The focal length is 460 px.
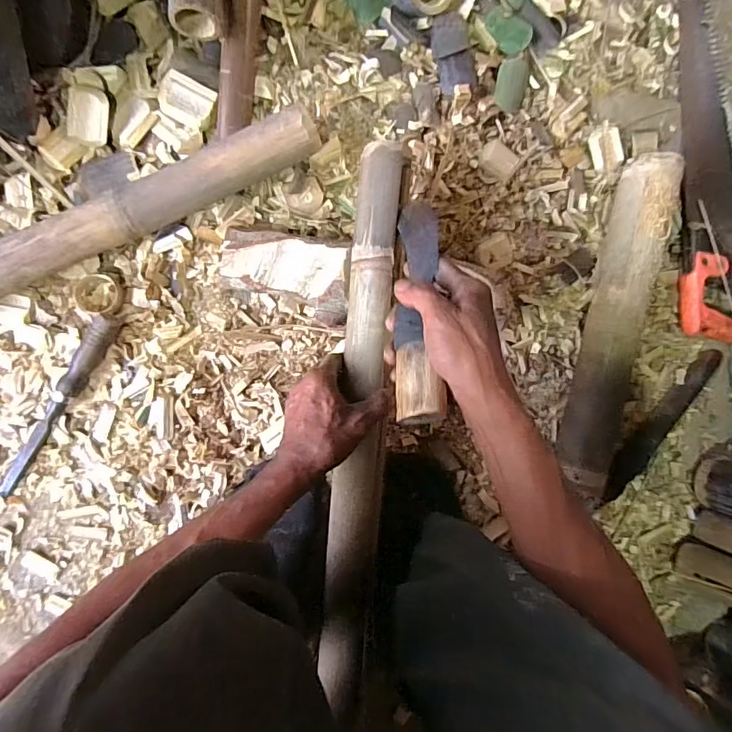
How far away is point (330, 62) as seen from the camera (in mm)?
544

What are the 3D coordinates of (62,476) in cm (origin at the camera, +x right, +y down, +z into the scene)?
(-34.3, 12.5, 52.6)

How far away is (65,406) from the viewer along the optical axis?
51.7 centimetres

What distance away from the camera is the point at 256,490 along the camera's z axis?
15.59 inches

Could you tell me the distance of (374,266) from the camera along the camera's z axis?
0.47m

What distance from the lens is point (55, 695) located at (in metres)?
0.16

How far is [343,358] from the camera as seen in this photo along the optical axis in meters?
0.50

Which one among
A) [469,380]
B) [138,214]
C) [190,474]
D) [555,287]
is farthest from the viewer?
[555,287]

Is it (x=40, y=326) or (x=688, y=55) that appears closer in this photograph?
(x=40, y=326)

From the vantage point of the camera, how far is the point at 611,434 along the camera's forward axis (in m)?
0.55

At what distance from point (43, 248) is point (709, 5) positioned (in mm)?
881

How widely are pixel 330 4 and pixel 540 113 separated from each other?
285 mm

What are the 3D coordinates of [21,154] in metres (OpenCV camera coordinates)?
(-0.357, -0.220, 0.483)

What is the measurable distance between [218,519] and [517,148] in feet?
1.78

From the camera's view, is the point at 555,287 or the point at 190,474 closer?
the point at 190,474

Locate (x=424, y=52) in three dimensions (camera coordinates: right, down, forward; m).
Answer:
(0.071, -0.378, 0.556)

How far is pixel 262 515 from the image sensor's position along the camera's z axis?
39.2 cm

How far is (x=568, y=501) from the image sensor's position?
13.49 inches

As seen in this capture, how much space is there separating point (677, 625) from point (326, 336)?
599mm

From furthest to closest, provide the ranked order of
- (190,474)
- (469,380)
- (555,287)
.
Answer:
(555,287) > (190,474) > (469,380)

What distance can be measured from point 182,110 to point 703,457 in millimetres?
778

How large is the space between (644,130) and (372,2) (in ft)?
1.22

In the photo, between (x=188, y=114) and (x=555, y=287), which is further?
(x=555, y=287)
